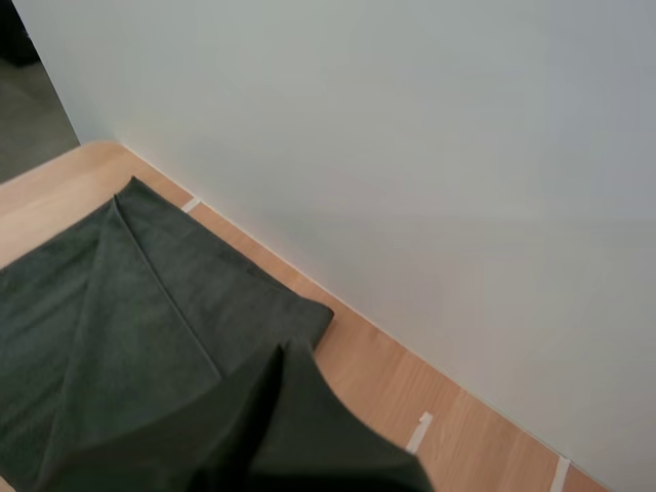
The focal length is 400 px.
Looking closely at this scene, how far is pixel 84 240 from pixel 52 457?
271mm

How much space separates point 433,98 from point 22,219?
1.864ft

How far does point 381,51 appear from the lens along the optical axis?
0.290 meters

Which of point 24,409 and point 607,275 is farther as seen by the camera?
point 24,409

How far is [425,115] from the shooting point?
30.2 cm

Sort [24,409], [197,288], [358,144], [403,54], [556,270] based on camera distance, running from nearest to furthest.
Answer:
[403,54] → [556,270] → [358,144] → [24,409] → [197,288]

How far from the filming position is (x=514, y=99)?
0.843 ft

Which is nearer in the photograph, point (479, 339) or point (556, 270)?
point (556, 270)

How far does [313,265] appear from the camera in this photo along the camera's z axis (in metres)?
0.544

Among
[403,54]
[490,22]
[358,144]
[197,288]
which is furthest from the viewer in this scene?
[197,288]

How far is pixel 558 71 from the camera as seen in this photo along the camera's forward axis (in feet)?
0.762

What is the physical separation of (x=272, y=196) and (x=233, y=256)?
11.9 centimetres

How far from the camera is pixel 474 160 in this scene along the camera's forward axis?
302 millimetres

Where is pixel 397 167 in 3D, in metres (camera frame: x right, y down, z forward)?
(0.057, -0.073, 0.352)

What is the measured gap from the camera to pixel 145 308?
495 mm

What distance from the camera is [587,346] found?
0.350 meters

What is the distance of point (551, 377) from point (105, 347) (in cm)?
49.1

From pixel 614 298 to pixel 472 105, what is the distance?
18.7 cm

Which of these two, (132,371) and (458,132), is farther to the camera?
(132,371)

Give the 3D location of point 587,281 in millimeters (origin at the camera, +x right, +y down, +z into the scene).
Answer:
(201, 25, 309)

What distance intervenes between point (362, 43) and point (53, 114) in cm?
190.7

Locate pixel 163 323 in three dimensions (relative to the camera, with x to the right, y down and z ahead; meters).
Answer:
(-0.208, 0.091, 0.487)

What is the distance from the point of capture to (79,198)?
58.2cm
